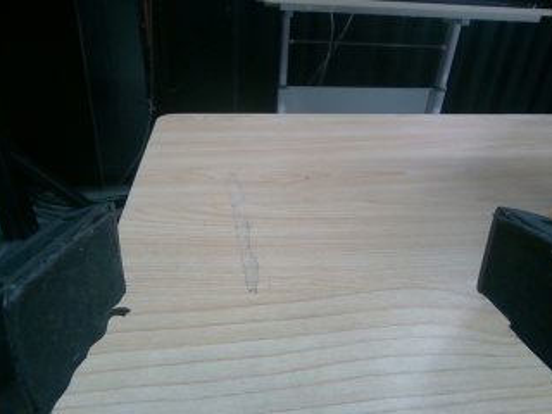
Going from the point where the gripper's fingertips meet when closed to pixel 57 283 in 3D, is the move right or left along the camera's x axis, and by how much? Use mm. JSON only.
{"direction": "left", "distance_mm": 45}

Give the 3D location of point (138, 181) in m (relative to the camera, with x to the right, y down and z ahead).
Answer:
(-0.113, -0.021, 0.305)

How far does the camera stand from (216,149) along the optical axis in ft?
1.237

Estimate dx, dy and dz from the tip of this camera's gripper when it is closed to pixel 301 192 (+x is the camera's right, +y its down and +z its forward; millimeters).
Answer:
(14, -19, 190)

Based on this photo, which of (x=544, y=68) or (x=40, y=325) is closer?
(x=40, y=325)

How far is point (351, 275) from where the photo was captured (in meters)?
0.216

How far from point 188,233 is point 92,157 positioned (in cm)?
126.0

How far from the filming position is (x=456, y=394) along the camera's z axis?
15.3 cm

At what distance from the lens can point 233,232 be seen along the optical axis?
0.818 ft

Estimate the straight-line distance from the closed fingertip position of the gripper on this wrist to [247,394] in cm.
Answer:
7.8

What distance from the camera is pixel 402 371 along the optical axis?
16.1 centimetres

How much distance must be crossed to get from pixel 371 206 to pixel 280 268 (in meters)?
0.106

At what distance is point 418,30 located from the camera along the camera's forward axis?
1.770 meters

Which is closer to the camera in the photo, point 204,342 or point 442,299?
point 204,342

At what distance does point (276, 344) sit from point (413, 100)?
1902 mm

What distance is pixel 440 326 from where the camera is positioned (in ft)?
0.607

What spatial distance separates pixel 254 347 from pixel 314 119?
36.3cm

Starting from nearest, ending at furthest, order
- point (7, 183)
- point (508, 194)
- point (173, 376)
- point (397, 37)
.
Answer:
point (173, 376)
point (508, 194)
point (7, 183)
point (397, 37)

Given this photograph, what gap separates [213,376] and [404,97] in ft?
6.247

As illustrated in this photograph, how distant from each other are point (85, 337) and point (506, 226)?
92mm

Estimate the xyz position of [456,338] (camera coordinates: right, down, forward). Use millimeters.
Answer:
(85, 63, 179)

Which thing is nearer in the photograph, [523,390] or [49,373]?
[49,373]

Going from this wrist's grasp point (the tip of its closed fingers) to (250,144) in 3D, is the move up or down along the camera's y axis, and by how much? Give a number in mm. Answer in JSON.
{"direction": "up", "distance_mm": 74}

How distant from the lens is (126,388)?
0.147 m

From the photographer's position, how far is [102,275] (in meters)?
0.081

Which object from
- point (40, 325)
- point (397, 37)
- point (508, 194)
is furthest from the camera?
point (397, 37)

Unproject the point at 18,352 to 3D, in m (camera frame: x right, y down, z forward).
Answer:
(-0.039, 0.022, 0.055)
